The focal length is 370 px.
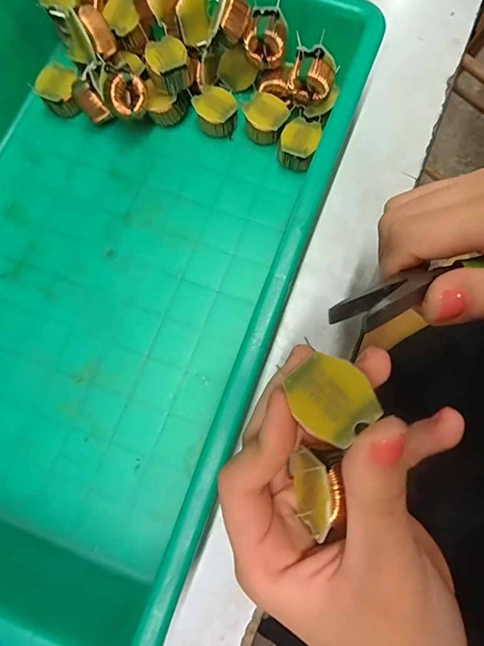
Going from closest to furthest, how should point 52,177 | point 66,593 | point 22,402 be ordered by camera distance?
point 66,593, point 22,402, point 52,177

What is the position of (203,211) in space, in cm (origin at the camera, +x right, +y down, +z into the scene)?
(-2.7, -7.8, 25.4)

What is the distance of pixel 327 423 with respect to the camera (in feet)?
0.380

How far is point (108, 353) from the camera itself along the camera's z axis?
23.3cm

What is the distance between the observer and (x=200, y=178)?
0.260m

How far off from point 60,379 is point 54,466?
52 millimetres

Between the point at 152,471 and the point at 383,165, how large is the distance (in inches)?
10.17

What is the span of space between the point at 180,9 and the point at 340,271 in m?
0.192

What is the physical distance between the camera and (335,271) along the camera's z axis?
0.800ft

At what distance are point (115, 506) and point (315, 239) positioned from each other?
0.680 ft

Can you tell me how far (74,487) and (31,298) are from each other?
12.2 centimetres

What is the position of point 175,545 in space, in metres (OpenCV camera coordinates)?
(-0.027, 0.092, 0.151)

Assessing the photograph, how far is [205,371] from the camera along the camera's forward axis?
22.8 centimetres

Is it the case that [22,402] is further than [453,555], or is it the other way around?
[22,402]

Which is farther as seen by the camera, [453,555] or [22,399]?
[22,399]

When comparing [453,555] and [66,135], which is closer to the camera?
[453,555]

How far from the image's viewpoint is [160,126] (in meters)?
0.265

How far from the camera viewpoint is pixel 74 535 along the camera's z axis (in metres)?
0.206

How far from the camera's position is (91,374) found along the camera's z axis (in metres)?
0.230

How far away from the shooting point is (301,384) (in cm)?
12.5

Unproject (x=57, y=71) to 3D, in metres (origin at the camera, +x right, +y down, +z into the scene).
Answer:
(-0.131, -0.178, 0.259)

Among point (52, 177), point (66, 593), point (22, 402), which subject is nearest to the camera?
point (66, 593)

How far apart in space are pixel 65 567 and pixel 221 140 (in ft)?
0.917
